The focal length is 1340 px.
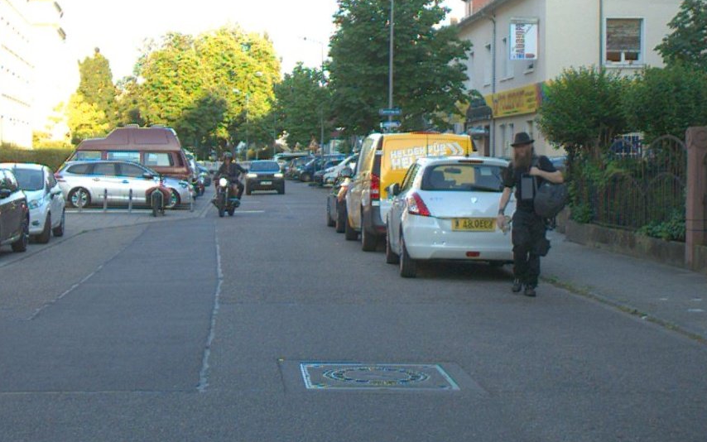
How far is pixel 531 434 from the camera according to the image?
7.35 m

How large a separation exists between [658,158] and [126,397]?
14.6 m

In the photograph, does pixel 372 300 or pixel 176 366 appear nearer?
pixel 176 366

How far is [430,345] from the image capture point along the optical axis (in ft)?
34.1

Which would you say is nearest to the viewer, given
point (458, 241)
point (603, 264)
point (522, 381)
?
point (522, 381)

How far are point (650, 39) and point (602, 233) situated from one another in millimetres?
29926

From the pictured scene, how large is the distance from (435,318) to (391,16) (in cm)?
4024

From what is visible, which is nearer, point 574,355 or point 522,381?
point 522,381

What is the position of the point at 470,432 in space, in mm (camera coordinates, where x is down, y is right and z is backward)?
(1098, 634, -7395)

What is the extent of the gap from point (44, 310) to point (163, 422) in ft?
18.6

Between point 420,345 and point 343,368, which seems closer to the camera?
point 343,368

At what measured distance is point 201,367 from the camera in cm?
924

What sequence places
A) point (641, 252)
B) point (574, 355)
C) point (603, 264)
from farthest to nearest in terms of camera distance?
point (641, 252) → point (603, 264) → point (574, 355)

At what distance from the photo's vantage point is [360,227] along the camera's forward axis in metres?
24.4

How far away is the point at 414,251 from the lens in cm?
1656

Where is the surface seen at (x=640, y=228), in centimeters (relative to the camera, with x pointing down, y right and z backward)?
(9, 419, -1986)

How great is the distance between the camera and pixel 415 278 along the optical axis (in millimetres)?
16347

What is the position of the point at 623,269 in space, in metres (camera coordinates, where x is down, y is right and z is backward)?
(0.58, 3.44, -17.34)

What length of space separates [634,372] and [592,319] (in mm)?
2901

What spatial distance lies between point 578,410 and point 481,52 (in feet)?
182

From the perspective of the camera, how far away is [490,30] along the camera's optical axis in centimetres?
6064

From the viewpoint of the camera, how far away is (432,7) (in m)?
51.7

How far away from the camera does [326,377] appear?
8.91 meters
